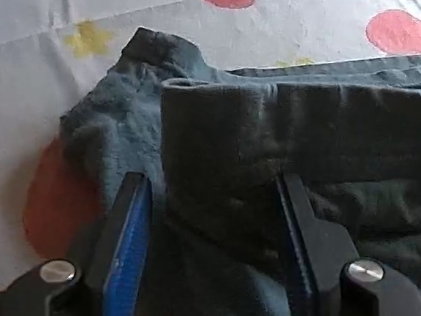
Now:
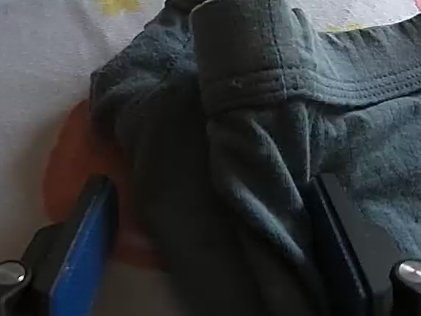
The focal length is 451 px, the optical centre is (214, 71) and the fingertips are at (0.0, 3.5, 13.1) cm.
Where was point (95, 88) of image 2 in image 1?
[63, 130]
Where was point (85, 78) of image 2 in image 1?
[56, 120]
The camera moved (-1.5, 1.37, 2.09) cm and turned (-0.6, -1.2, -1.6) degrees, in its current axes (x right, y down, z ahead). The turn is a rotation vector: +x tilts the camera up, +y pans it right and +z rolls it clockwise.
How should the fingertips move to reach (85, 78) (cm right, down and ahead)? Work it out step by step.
Same point in image 1: (56, 120)
Lens distortion: small
Without the rotation = (56, 120) rotated by (0.6, 1.2, 1.6) degrees = (65, 111)
Disparity in y = 111 - 78 = 33 px
Pixels from centre = 111 - 71 = 40 px
Depth = (focal length * move down - pixels from centre * move ahead) / disparity = (451 * 1.37 - 40 * 2.09) / 33 = (617.87 - 83.6) / 33 = 534.27 / 33 = 16.2 cm
Right of the camera: about -4.8 cm
Down from the camera: about 0.3 cm
Offset = (right, down, depth) - fingertips = (-4.8, 0.3, 16.2) - (0.0, 3.5, 13.1) = (-4.8, -3.2, 3.1) cm
Between the fingers? no
